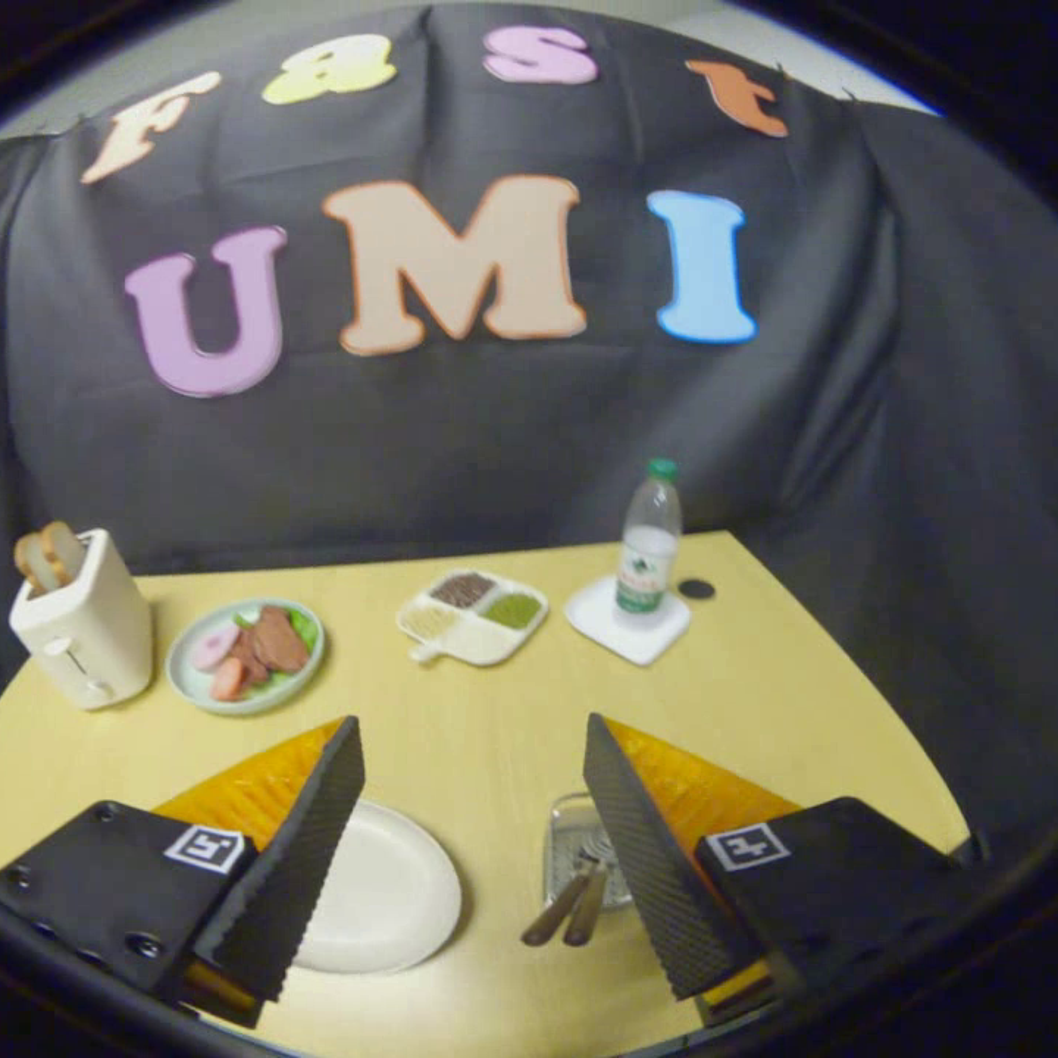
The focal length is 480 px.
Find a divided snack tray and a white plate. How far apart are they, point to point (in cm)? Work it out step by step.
Divided snack tray: at (448, 626), depth ≈ 57.5 cm
White plate: at (390, 898), depth ≈ 26.0 cm
Offset across the image ≈ 19.2 cm
Depth offset = 57.5 − 26.0 = 31.5 cm
Total distance = √(offset across the image² + depth offset²) = √(19.2² + 31.5²) = 36.9 cm
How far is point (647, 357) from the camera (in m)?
0.698
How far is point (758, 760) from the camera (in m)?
0.364
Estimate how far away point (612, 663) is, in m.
0.526
